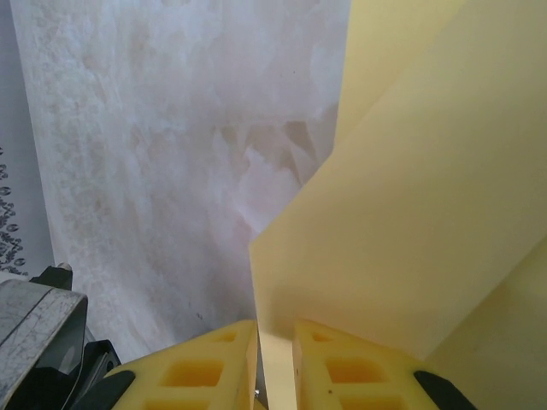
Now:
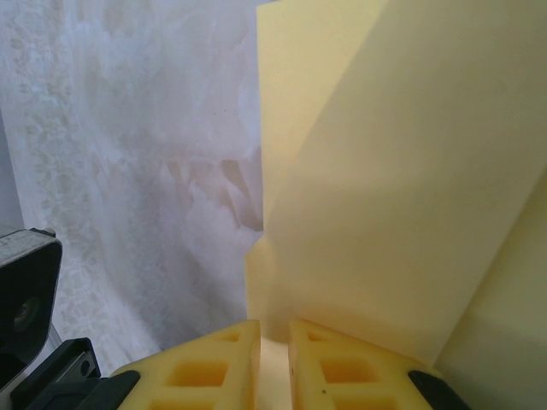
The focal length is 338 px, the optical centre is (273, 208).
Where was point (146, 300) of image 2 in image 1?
[184, 269]
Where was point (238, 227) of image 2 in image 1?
[299, 188]
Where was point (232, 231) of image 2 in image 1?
[293, 192]
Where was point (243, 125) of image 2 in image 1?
[314, 85]
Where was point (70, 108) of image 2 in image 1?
[109, 80]
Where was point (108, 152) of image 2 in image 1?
[152, 122]
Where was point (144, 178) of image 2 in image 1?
[192, 146]
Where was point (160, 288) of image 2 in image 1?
[202, 256]
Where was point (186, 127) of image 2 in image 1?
[247, 91]
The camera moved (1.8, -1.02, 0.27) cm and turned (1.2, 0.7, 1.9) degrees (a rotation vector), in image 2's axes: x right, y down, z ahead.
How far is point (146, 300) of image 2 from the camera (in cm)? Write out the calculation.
Match in image 1: (184, 269)
Lens distortion: small
Corrected for the turn = (184, 269) rotated by (-1.2, -0.7, -1.9) degrees = (181, 280)
Parallax in x = 181 - 146 = 35 px
Pixels from centre = 181 - 273 = -92 px
Depth = (focal length * move right - pixels from centre * move ahead) / parallax = (338 * 1.8 - (-92) * 0.27) / 35 = (608.4 - (-24.84)) / 35 = 633.24 / 35 = 18.1 cm
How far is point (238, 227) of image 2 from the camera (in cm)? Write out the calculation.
Match in image 1: (299, 188)
Lens distortion: small
Corrected for the turn = (299, 188) rotated by (-1.2, -0.7, -1.9) degrees = (294, 194)
Parallax in x = 294 - 238 = 56 px
Pixels from centre = 294 - 273 = 21 px
Depth = (focal length * move right - pixels from centre * move ahead) / parallax = (338 * 1.8 - 21 * 0.27) / 56 = (608.4 - 5.67) / 56 = 602.73 / 56 = 10.8 cm
